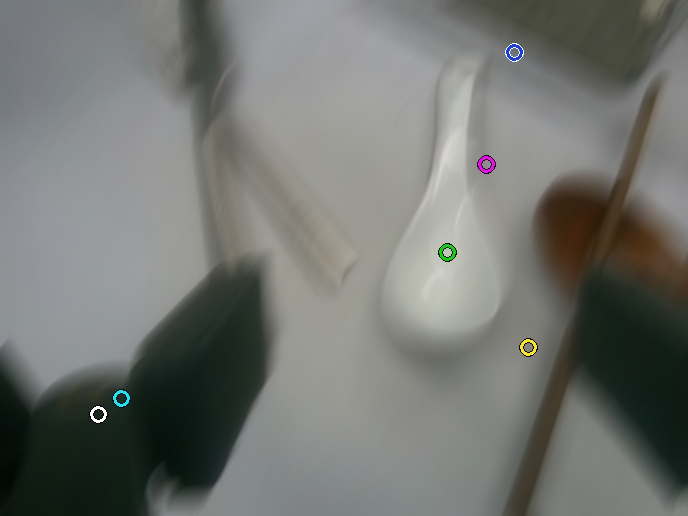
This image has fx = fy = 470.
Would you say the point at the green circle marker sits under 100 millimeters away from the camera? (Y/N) N
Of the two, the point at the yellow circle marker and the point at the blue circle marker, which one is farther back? The point at the blue circle marker
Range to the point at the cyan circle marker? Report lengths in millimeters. Approximately 65 millimeters
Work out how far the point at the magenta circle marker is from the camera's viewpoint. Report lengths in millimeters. Approximately 197 millimeters
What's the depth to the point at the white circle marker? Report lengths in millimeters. Approximately 63 millimeters
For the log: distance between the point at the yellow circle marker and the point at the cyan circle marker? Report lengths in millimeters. Approximately 143 millimeters
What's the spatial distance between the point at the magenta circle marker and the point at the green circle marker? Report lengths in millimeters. Approximately 49 millimeters
